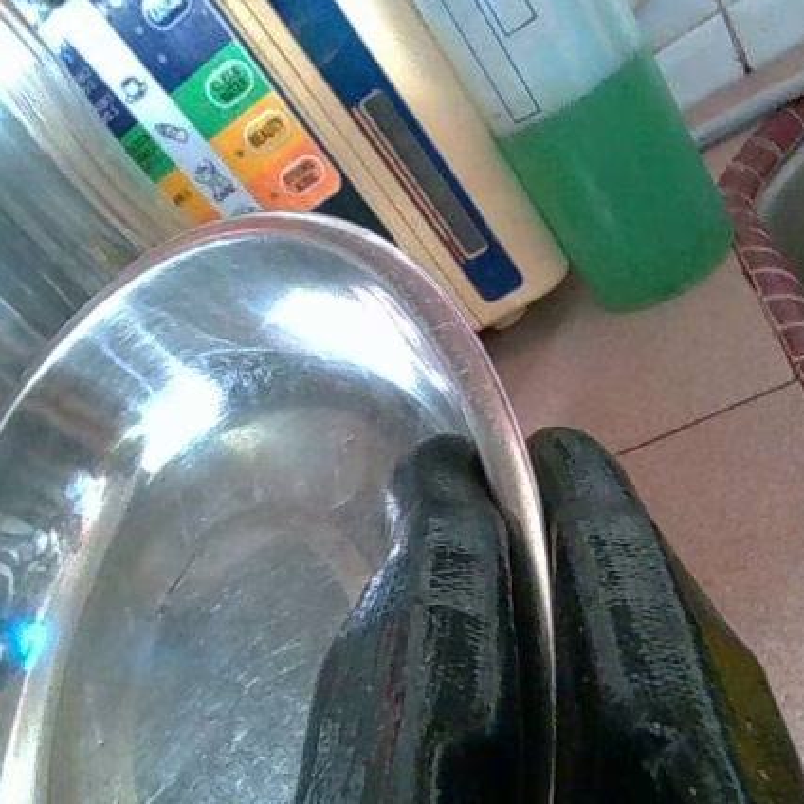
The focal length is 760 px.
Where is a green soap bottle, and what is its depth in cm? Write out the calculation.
Pixel: (543, 44)
Opposite edges: (503, 152), (654, 62)
Apparent size = sqrt((654 - 503)**2 + (152 - 62)**2) = 176 px
Real size ~ 5.9 cm
Distance from the camera = focal length * real size / apparent size = 760 * 5.9 / 176 = 25.5 cm
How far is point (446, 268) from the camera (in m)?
0.295
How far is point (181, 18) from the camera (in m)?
0.249
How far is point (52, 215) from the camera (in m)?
0.210
